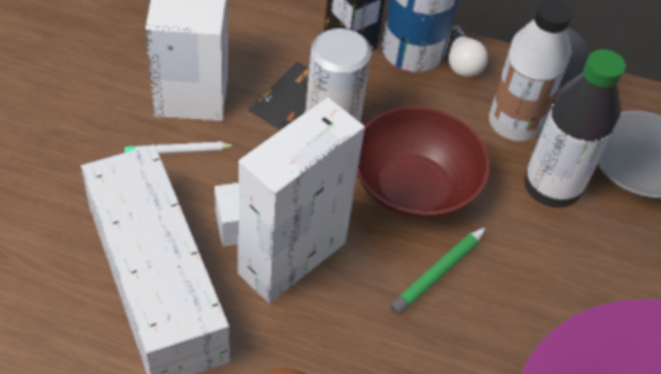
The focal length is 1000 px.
1. How far is the bulb seen at x=466, y=53 away from the bowl seen at x=652, y=156? Use m.
Approx. 0.205 metres.
2. camera distance: the bulb seen at x=466, y=53 less than the bottle seen at x=576, y=132?
No.
3. For this image, determine the depth of the bowl seen at x=652, y=156. Use m.
Approx. 1.016 metres.
4. Looking at this photo, what's the depth of the spot at pixel x=584, y=21? Use m.
Approx. 1.286 metres.
5. I want to know how far the bottle seen at x=576, y=132 is from the spot at pixel x=543, y=84. Use m.
Approx. 0.083 metres.
6. Could you work out the distance between the spot at pixel x=639, y=219 and the spot at pixel x=328, y=219? Use m.
Approx. 0.311 metres.
